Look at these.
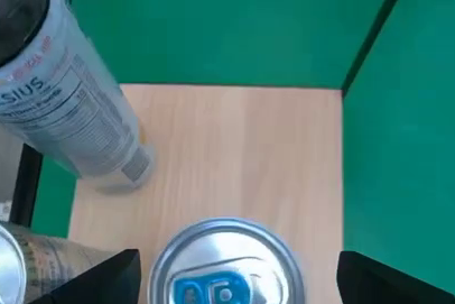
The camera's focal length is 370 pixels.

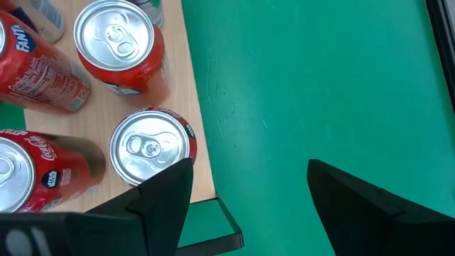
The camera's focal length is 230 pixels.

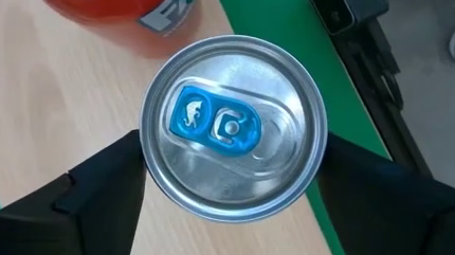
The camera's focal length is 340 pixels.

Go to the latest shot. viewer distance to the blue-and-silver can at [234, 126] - 9.8 cm
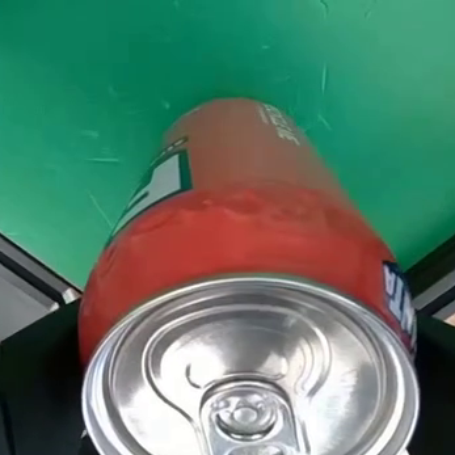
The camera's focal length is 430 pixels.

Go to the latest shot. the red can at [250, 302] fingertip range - 4.6 cm
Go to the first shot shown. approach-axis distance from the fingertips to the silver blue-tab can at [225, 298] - 0.5 cm
